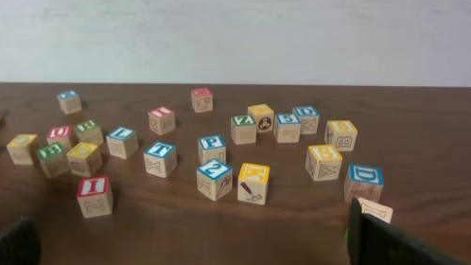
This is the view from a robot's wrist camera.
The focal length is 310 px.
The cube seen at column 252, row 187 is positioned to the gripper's right.
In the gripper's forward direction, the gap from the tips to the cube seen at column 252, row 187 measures 200 millimetres.
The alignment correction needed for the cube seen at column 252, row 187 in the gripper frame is 63 millimetres right and 115 millimetres down.
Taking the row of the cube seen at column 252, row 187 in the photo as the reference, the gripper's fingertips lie below it.
